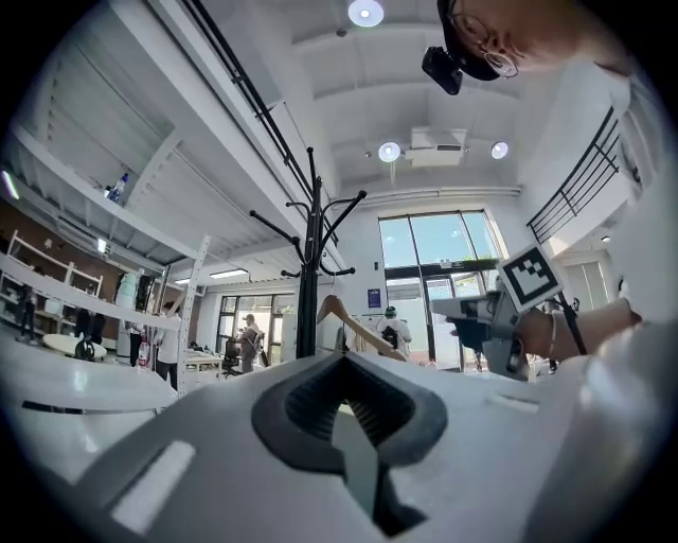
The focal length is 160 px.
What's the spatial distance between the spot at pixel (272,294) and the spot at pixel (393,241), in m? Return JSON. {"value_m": 3.59}
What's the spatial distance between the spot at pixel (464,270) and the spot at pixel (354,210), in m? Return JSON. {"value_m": 3.39}
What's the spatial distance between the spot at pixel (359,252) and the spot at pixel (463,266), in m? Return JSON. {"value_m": 2.68}
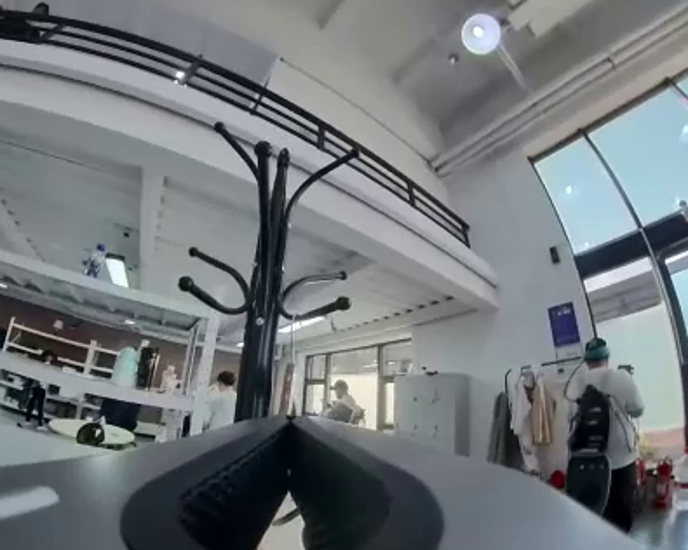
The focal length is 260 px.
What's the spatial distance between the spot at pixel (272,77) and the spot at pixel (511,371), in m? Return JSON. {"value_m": 4.10}
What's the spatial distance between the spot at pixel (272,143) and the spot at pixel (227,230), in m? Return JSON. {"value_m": 1.01}
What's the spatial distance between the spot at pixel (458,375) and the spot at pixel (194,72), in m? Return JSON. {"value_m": 3.94}
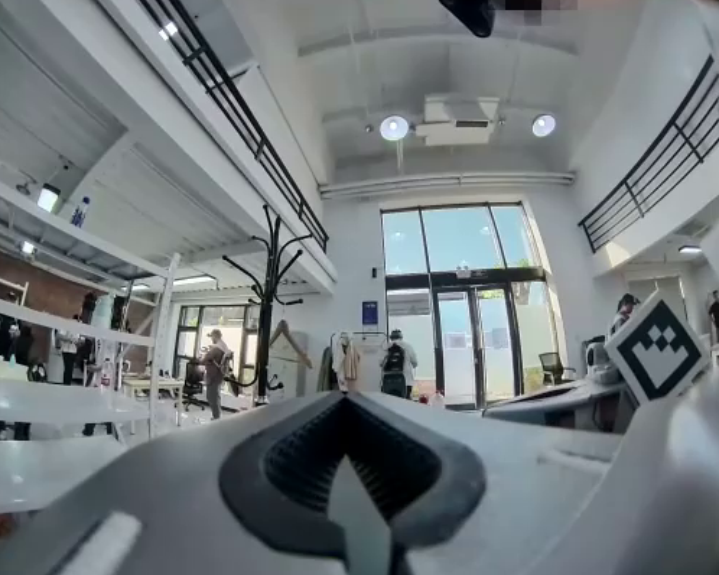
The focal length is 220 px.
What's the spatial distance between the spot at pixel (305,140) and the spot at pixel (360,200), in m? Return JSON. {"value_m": 1.76}
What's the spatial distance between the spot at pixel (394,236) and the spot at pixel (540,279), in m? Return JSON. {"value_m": 3.27}
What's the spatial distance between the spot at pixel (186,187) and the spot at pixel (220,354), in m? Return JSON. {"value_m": 2.63}
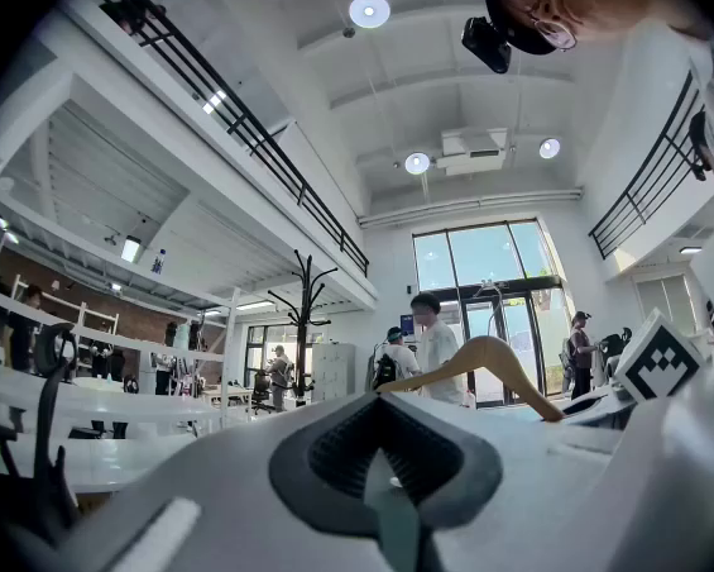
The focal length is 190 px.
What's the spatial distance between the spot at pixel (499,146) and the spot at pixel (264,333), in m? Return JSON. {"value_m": 7.19}
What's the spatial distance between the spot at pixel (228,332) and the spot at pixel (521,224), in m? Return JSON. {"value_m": 5.97}
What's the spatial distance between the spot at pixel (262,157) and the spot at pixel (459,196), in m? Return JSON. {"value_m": 4.15}
